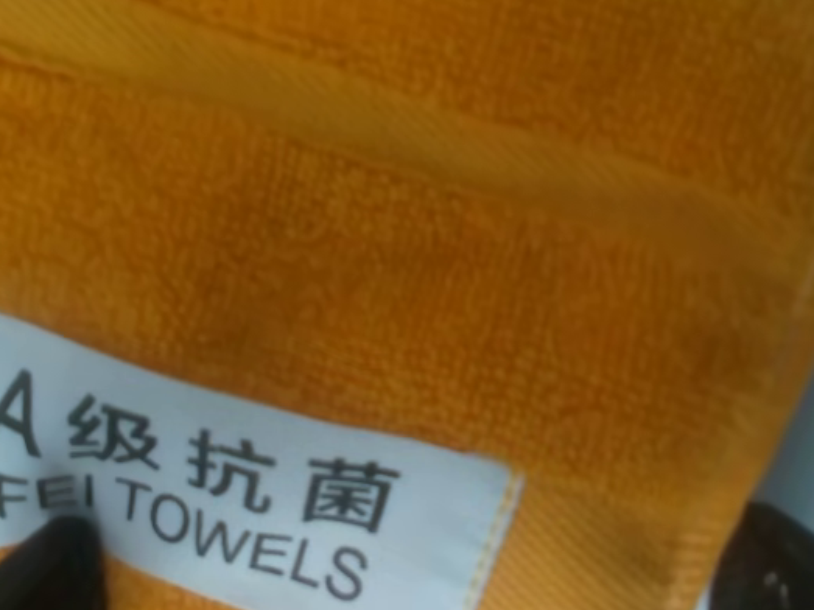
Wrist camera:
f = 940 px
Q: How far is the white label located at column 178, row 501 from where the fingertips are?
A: Approx. 3.4 cm
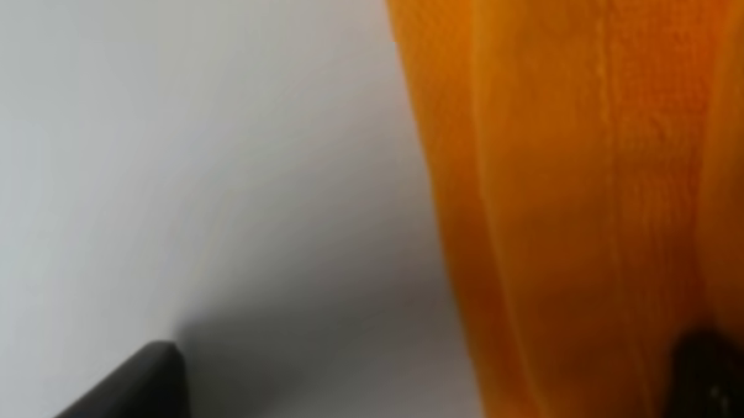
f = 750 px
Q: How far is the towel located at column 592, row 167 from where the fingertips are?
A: Approx. 4.3 cm
